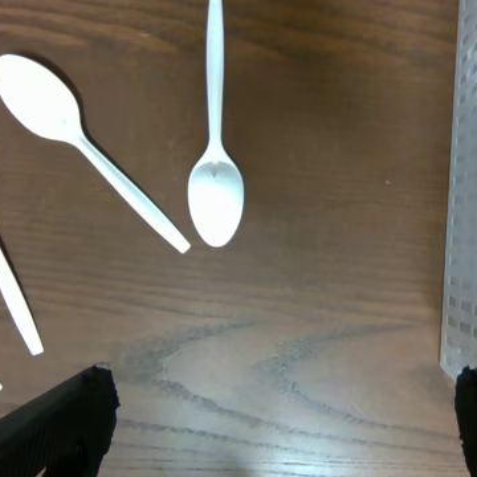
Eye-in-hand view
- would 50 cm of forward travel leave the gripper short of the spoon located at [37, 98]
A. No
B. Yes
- A.
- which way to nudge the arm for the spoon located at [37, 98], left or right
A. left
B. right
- A.
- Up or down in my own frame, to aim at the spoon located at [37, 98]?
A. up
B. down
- A.
